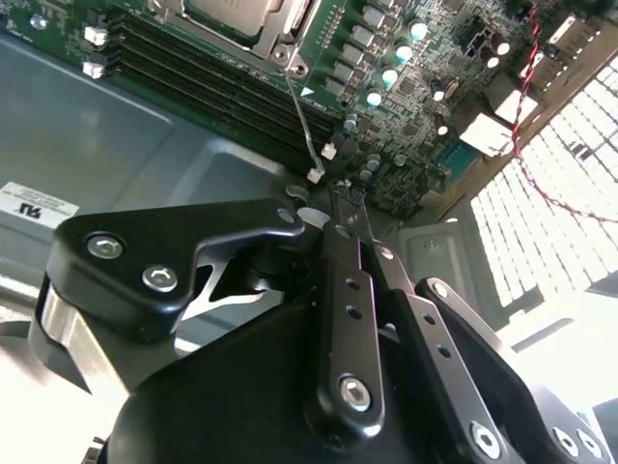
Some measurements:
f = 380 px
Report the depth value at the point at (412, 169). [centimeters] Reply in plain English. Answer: The point at (412, 169) is at a depth of 25.2 cm.
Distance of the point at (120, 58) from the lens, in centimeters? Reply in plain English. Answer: The point at (120, 58) appears at a camera distance of 22.2 cm.
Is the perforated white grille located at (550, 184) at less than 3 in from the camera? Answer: no
